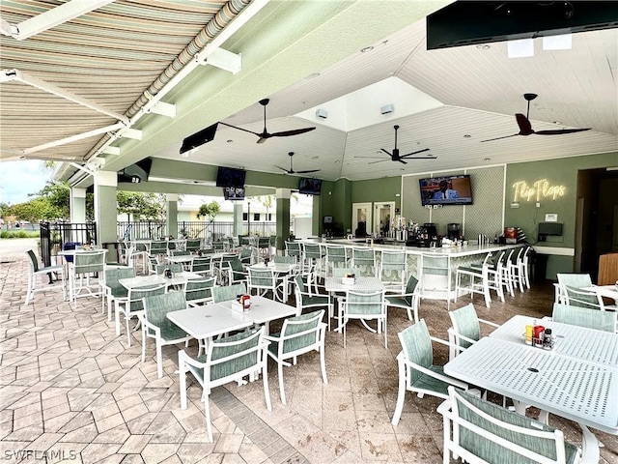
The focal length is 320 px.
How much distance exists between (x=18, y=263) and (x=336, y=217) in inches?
438

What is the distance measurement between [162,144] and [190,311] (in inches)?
122

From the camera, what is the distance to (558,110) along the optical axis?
545 cm

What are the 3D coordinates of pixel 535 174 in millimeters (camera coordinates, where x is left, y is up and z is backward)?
(-6138, 1557, -8539)

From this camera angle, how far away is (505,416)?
1367mm

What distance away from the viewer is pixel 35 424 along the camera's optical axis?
94.2 inches

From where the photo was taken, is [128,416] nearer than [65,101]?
Yes

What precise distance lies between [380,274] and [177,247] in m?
6.31

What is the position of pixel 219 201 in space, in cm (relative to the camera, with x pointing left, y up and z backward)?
(618, 210, -2178)

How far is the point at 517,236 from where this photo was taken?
8.50m

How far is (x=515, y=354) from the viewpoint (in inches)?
84.1

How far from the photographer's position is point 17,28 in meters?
1.77

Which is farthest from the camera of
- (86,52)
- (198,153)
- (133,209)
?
(133,209)

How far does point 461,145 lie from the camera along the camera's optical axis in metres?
8.31

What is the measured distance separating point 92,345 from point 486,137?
8772mm

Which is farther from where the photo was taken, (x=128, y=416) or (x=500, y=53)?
(x=500, y=53)

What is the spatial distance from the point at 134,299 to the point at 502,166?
9.73 m

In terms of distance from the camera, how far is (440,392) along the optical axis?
2.10 m

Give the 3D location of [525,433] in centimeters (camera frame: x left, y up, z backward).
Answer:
(-90, -83, -131)

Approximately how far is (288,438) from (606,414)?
184cm

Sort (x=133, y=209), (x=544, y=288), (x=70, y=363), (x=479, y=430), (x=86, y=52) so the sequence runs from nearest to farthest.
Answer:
(x=479, y=430), (x=86, y=52), (x=70, y=363), (x=544, y=288), (x=133, y=209)

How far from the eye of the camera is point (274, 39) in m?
2.30

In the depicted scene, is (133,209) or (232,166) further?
(133,209)
